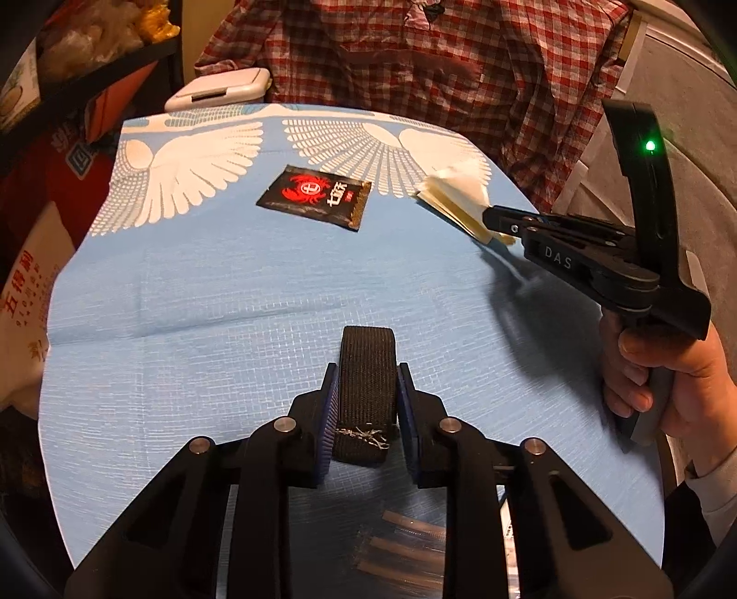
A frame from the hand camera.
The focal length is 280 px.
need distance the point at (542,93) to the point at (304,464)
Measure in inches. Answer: 24.2
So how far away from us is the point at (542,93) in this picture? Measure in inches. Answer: 13.7
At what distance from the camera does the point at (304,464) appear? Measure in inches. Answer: 2.5
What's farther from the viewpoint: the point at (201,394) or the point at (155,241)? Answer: point at (155,241)
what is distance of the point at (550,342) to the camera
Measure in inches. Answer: 7.2
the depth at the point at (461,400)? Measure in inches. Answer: 5.9
